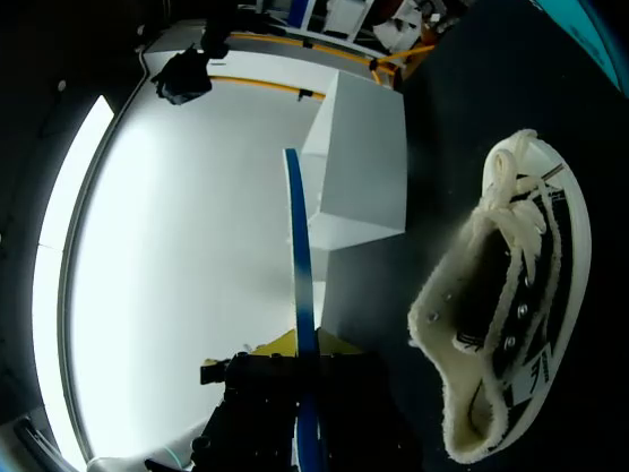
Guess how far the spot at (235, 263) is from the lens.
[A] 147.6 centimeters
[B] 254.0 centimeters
[A] 147.6 centimeters
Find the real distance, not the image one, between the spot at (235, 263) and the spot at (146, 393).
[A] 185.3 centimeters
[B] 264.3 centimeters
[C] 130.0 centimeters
[C] 130.0 centimeters
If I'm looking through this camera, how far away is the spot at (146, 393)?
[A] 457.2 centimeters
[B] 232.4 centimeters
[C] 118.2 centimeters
[C] 118.2 centimeters
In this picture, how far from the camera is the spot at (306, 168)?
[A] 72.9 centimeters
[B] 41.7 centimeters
[A] 72.9 centimeters
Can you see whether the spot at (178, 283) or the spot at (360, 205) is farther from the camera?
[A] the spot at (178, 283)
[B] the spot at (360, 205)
[A] the spot at (178, 283)
